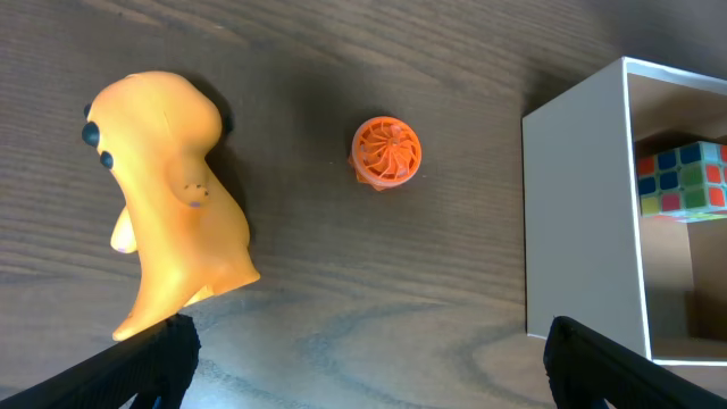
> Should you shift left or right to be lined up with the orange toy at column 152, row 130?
Left
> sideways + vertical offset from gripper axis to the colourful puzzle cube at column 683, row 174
Right: 26.8 centimetres, down: 4.0 centimetres
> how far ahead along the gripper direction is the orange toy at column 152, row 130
12.3 centimetres
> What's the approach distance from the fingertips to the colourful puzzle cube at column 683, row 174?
21.9 centimetres
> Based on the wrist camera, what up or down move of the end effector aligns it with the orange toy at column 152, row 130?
Up: 2.2 centimetres
